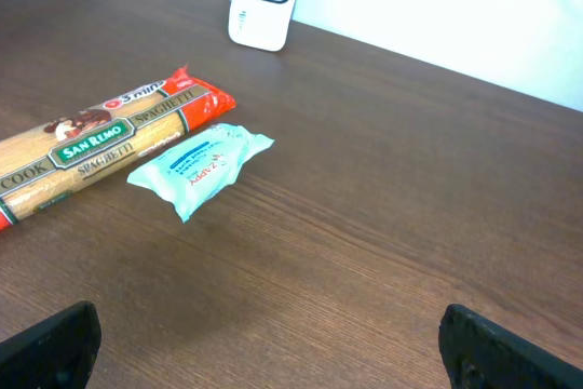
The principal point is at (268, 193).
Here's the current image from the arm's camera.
**Question:** What is the position of the teal packet in centimetres, measured from the camera along the axes x right, y down, z forward?
**Answer:** (-6.7, -2.3, 32.5)

